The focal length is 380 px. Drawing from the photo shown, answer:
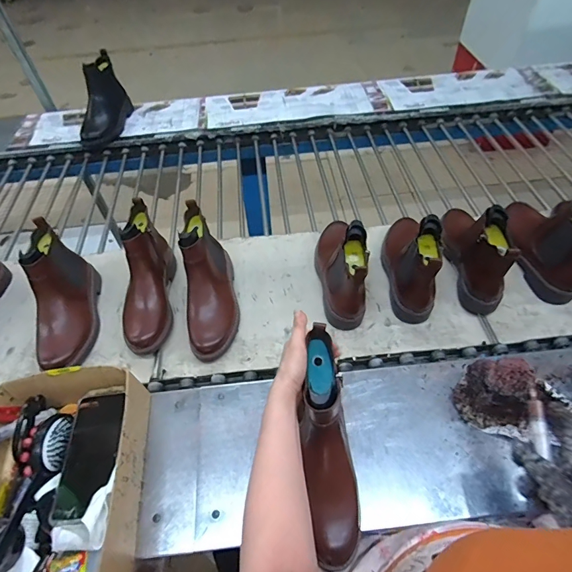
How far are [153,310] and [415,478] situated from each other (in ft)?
1.73

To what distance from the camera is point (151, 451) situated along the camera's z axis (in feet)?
1.91

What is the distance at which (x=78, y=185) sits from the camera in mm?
1187

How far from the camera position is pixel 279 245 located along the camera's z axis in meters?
0.88

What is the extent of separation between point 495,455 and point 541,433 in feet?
0.36

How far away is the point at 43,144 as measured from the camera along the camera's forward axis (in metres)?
1.13

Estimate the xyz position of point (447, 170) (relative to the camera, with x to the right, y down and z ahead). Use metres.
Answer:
(0.434, -0.311, 1.020)

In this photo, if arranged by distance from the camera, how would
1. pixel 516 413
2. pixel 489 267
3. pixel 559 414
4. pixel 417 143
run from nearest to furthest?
1. pixel 559 414
2. pixel 516 413
3. pixel 489 267
4. pixel 417 143

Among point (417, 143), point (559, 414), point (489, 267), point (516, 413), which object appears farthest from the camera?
point (417, 143)

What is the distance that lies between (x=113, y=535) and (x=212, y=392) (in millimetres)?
235

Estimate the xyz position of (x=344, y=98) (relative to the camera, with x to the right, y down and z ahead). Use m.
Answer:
(0.188, -0.603, 1.217)

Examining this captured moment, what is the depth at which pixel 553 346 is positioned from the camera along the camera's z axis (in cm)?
69.5

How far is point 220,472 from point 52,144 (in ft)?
3.54

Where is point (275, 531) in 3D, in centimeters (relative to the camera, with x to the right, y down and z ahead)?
(-1.0, 22.4, 34.5)

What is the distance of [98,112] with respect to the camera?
111.5 centimetres

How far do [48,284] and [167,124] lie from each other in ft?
2.29

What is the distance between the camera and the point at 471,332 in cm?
71.8

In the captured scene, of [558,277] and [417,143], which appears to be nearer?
[558,277]

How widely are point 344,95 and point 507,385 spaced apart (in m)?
1.03

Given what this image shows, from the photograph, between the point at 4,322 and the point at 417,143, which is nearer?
the point at 4,322

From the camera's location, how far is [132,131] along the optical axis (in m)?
1.18

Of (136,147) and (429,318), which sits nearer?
(429,318)

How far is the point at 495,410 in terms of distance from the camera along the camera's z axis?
0.55 meters
